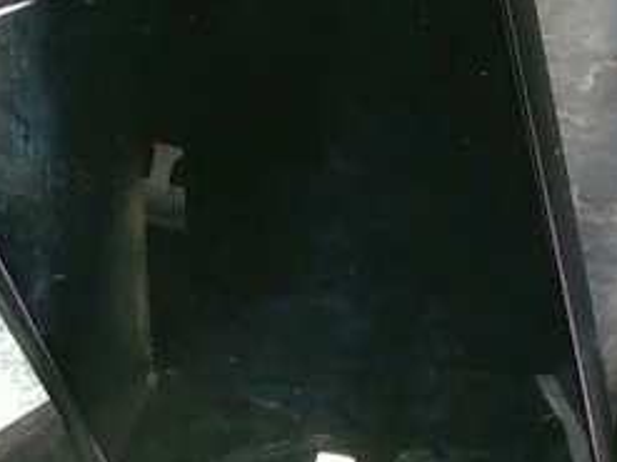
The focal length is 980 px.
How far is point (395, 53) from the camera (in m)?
0.115
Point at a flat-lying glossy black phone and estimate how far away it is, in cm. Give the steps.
Position in the image: (298, 303)
Edges: (53, 404), (586, 270)
Apparent size = sqrt((586 - 53)**2 + (404 - 270)**2) = 550 px
Real size ~ 7.6 cm
Distance = focal length * real size / apparent size = 980 * 7.6 / 550 = 13.5 cm
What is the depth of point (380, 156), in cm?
12.1
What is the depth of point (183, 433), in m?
0.140
